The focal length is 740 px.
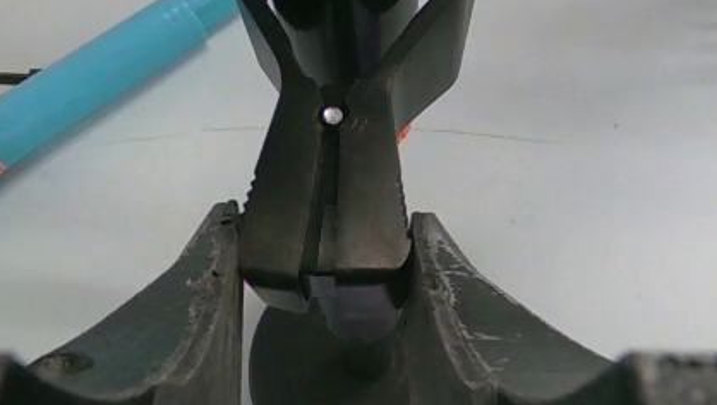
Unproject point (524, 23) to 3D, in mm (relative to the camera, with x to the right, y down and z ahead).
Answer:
(90, -97, 394)

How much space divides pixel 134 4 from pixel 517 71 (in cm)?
23.3

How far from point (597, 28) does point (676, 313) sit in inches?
5.95

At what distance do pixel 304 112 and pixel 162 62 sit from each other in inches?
11.74

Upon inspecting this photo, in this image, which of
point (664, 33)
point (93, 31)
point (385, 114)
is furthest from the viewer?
point (93, 31)

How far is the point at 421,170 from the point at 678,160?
0.123 metres

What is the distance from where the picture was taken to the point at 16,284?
386 mm

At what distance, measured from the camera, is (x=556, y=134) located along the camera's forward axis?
369 mm

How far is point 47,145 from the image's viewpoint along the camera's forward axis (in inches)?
16.29

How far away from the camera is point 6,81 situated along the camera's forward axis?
410 millimetres

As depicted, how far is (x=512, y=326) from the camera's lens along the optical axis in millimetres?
88

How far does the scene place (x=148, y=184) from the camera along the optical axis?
1.295 ft

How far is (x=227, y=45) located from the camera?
0.419 metres

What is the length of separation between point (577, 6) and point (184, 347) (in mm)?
361

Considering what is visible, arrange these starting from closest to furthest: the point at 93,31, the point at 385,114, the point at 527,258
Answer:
the point at 385,114, the point at 527,258, the point at 93,31

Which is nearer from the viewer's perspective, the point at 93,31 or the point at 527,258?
the point at 527,258

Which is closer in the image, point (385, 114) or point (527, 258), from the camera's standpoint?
point (385, 114)

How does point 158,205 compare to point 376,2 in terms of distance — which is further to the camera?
point 158,205

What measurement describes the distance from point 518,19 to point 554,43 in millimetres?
24

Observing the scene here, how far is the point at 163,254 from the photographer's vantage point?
0.379m

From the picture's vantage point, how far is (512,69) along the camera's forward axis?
0.385 metres

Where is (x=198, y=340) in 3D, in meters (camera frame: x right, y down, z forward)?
(-0.018, 0.015, 0.082)

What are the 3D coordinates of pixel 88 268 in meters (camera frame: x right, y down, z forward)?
(-0.140, 0.034, 0.383)
